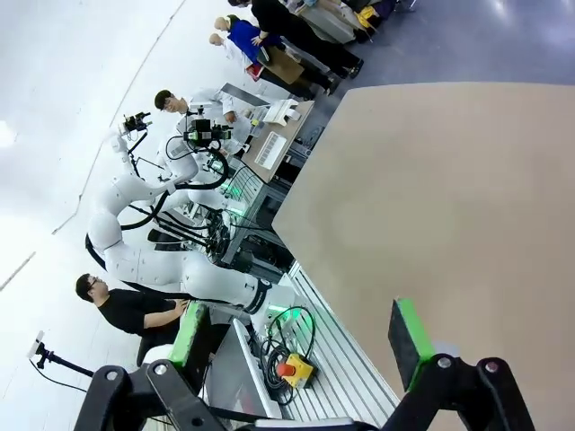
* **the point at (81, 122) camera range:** 2.99 m
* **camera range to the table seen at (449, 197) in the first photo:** 0.54 m
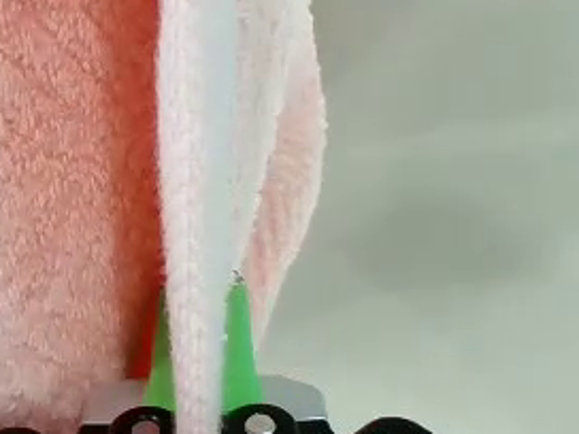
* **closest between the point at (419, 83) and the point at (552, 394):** the point at (419, 83)
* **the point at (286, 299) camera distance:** 0.53 m
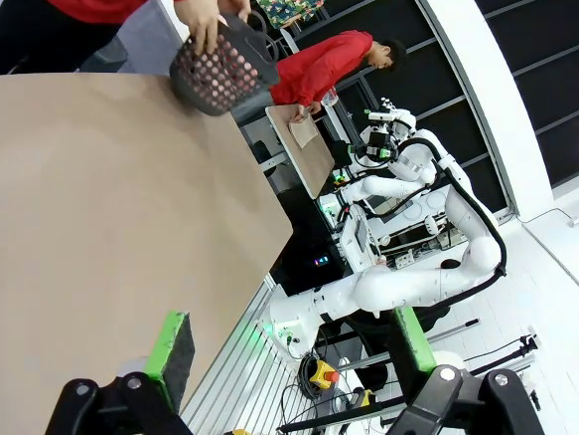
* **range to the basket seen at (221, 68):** 0.78 m
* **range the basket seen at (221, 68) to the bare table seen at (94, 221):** 0.47 m
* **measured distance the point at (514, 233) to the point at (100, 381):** 4.95 m
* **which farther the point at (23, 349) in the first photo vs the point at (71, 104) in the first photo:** the point at (71, 104) in the first photo
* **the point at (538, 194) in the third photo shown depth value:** 4.17 m
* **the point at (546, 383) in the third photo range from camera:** 2.02 m
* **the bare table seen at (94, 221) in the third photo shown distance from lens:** 0.50 m
